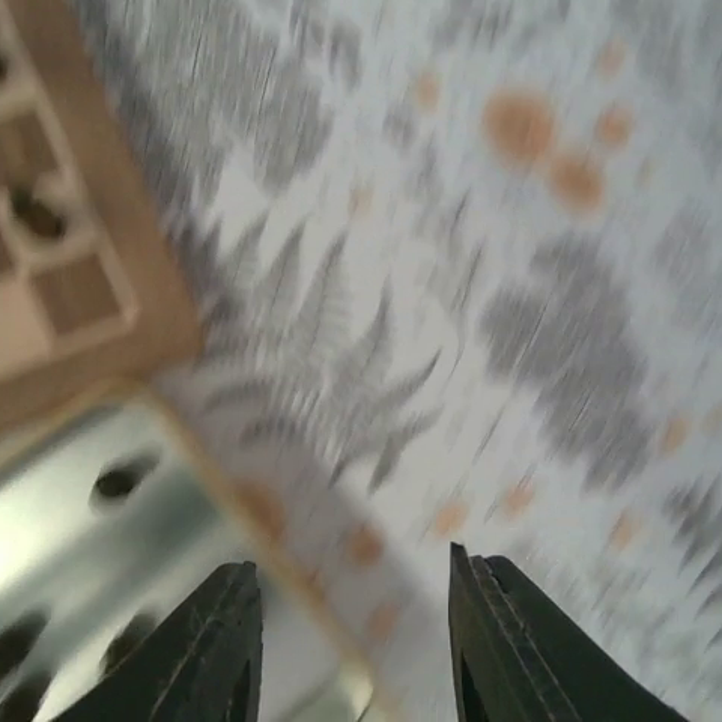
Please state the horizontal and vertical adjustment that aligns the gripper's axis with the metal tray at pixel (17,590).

The gripper should go 14.3 centimeters to the left and 12.3 centimeters down.

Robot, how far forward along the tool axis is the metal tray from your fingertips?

About 12.2 centimeters, forward only.

